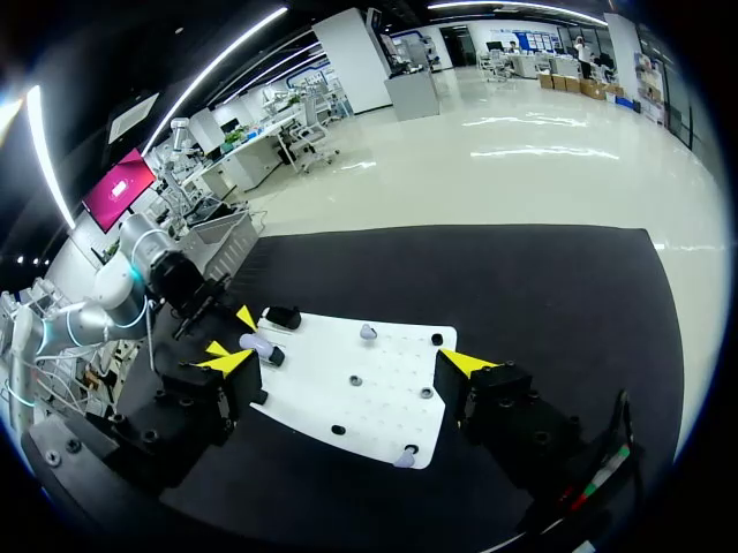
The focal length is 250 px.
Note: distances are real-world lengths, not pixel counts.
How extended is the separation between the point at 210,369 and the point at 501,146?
272.3 cm

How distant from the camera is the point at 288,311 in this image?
0.329 meters

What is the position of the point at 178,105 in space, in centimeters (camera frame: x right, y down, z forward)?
(-354.4, -328.2, 305.1)

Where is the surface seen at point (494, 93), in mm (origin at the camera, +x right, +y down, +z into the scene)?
(2741, -3470, 3297)

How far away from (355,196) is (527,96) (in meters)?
4.424

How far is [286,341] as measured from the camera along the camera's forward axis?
1.074 ft

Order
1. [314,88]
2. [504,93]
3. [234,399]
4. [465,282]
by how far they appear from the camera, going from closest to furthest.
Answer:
[234,399] → [465,282] → [504,93] → [314,88]

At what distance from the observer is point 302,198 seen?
2577mm

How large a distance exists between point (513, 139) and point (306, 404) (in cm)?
290.2

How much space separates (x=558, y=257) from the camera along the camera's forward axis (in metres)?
0.251

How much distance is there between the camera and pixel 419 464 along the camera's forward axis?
0.169 metres

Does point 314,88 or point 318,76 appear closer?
point 314,88

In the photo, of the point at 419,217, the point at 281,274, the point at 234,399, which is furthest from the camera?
the point at 419,217

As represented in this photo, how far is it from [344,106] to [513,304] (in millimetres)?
5876

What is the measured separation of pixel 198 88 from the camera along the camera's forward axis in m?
3.429

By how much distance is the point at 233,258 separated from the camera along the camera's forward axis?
1.682ft

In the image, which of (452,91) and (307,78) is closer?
(452,91)

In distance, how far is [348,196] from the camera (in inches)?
88.01

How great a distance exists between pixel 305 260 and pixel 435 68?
24.384 feet

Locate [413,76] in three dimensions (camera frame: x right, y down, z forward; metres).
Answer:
(0.874, -2.904, 2.753)

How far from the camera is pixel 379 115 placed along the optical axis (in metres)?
4.071

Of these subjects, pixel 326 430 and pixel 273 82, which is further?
pixel 273 82

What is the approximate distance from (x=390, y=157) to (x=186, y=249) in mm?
2412
